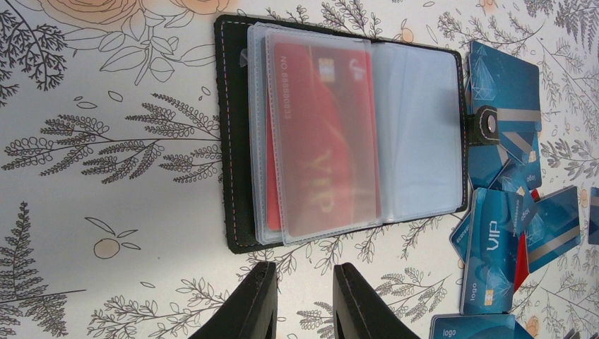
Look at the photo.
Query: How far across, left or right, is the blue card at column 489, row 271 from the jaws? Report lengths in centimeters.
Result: 13.0 cm right.
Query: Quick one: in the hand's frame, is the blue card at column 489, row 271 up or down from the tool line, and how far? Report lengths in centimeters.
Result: Move the gripper 8.4 cm down.
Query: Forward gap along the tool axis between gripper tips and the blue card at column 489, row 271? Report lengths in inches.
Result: Close to 3.6 in.
